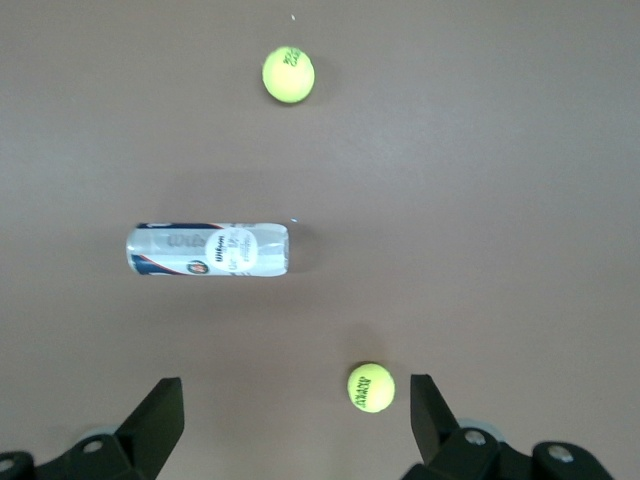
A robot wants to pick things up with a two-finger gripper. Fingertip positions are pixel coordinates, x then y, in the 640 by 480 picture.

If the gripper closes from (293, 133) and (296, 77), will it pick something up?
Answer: No

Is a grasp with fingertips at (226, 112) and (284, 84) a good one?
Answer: No

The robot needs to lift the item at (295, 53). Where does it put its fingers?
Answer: [[259, 90], [319, 64]]

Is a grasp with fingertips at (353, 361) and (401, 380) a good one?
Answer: No

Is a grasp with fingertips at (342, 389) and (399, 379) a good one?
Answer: Yes

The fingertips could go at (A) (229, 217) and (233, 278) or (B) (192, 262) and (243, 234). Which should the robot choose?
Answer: A

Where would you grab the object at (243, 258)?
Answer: [[209, 216], [211, 279]]

